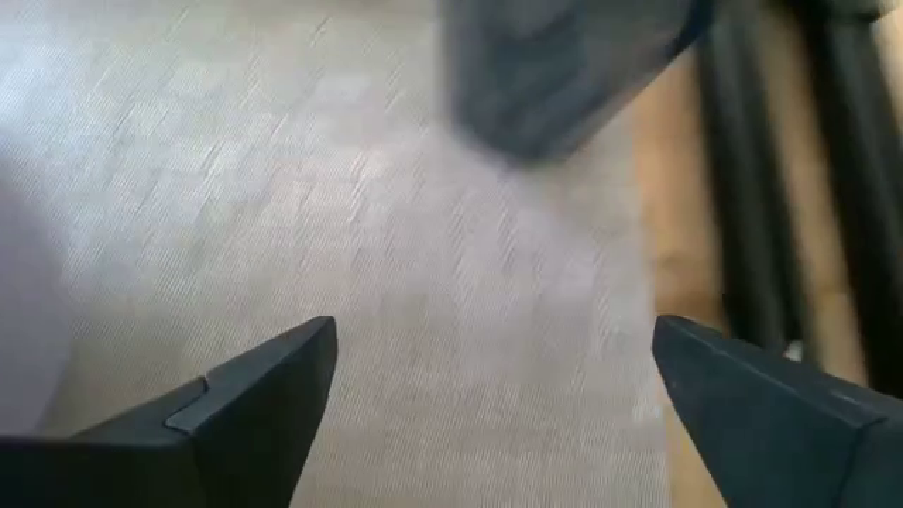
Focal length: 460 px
Which way should I jog the tool to line it up with the lilac bowl @ (21, 305), left or right? Answer in a sentence. Relative to my fingers, the lilac bowl @ (21, 305) is on my left.
By how much should the gripper move forward to bring its tips level with the woven placemat @ (423, 282)? Answer in a sentence. Along the tool axis, the woven placemat @ (423, 282) sits beyond the tool tip by 0.059 m.
If we only count the gripper's forward direction, how far is the lilac bowl @ (21, 305) from the fingertips? Answer in a sentence. Counting only the direction the gripper points, the lilac bowl @ (21, 305) is ahead of the jaw tips by 0.044 m.
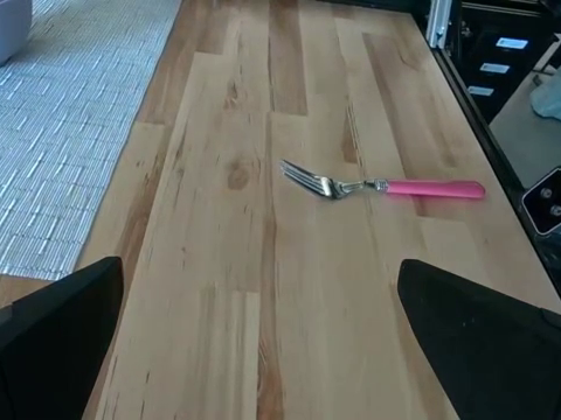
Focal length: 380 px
Which way should I jog the tool to line it up with the pink-handled fork @ (383, 188), left or right? Answer in a sentence. Relative to my fingers, the pink-handled fork @ (383, 188) is on my right.
By how much should the gripper move forward to bring its tips level with the pink-handled fork @ (383, 188)? Answer in a sentence. Along the tool axis, the pink-handled fork @ (383, 188) sits beyond the tool tip by 0.229 m.
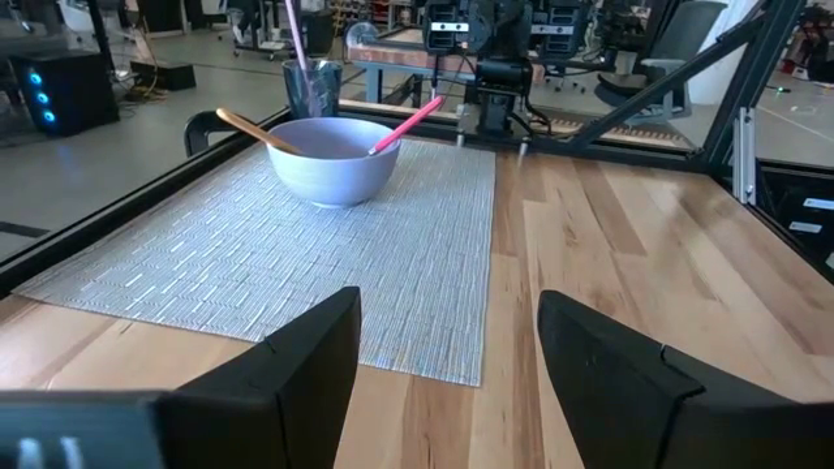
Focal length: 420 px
Which way should I jog the tool to line it up with the placemat @ (262, 262), left or right? Answer in a sentence. Relative to my fingers, the placemat @ (262, 262) is on my left.
By how much should the gripper move forward to bring its tips level with the placemat @ (262, 262)? Answer in a sentence. Along the tool axis, the placemat @ (262, 262) sits beyond the tool tip by 0.263 m.
